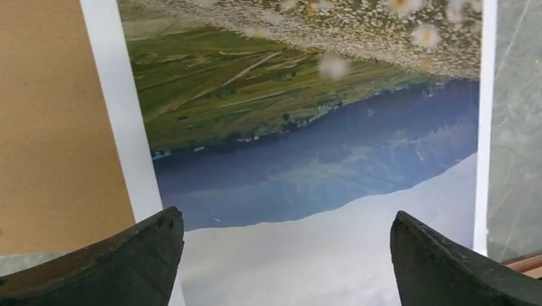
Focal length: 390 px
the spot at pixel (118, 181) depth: 221 mm.
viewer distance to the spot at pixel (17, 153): 198 mm.
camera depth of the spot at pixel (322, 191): 276 mm.
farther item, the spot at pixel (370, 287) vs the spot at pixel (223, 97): The spot at pixel (370, 287).
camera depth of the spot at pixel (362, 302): 306 mm.
